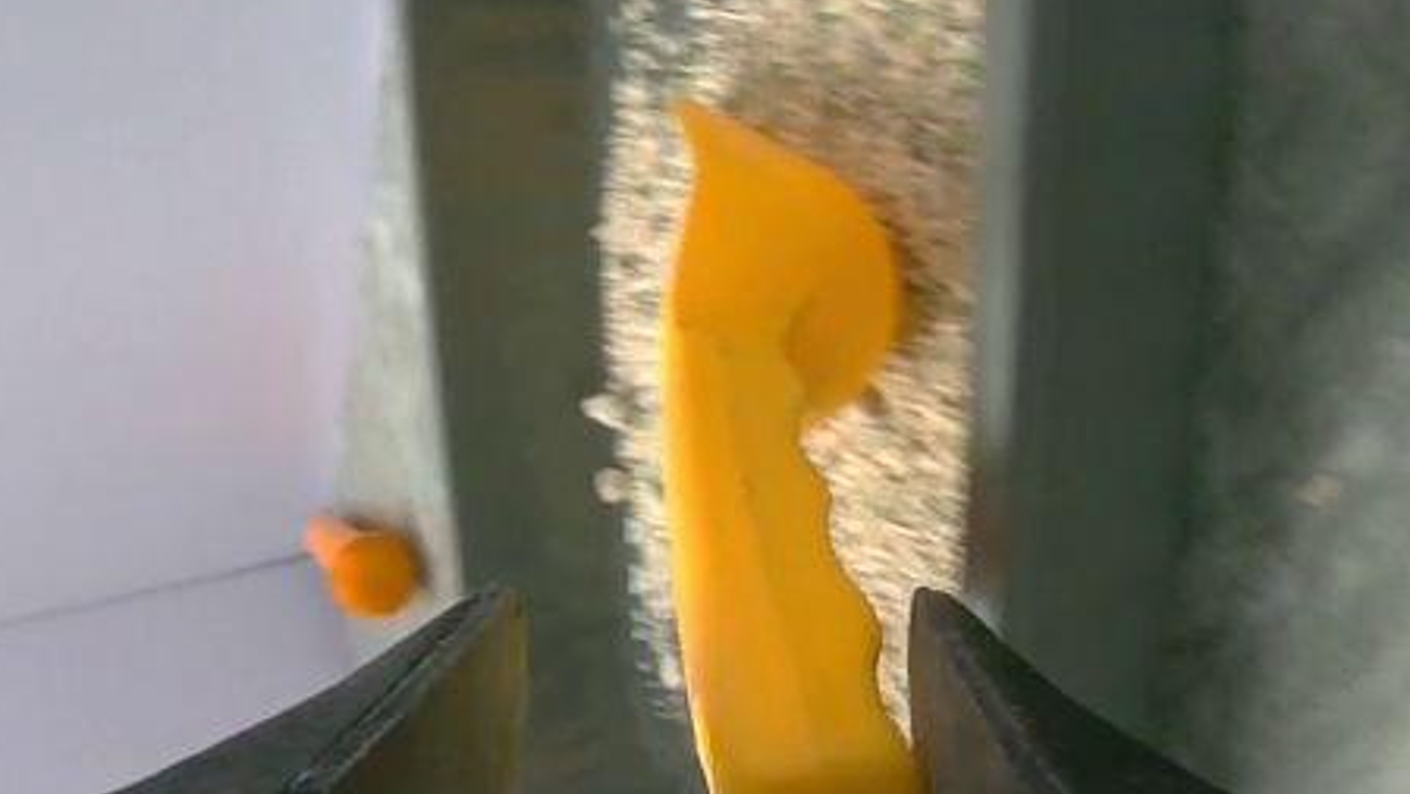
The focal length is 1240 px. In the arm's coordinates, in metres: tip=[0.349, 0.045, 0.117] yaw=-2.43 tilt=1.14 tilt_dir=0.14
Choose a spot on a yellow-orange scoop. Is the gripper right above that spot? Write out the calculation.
Yellow-orange scoop: at (786, 293)
Going straight down, the gripper lands at: (833, 584)
Error right in the image ≈ -0.079 m
Error up in the image ≈ 0.018 m
Image right, in the arm's axes = (cos(yaw), sin(yaw)) = (cos(-2.43), sin(-2.43)) = (-0.757, -0.653)
Image up, in the arm's axes = (-sin(yaw), cos(yaw)) = (0.653, -0.757)
Move = error right · image right + error up · image up = -0.079 · (-0.757, -0.653) + 0.018 · (0.653, -0.757) = (0.072, 0.038) m
Target = tip + move = (0.349, 0.045) + (0.072, 0.038) = (0.421, 0.083) m
Length of the move = √(0.072² + 0.038²) = 0.081 m
Lined up (within 0.02 m)? 0.081 ≥ 0.02, so no
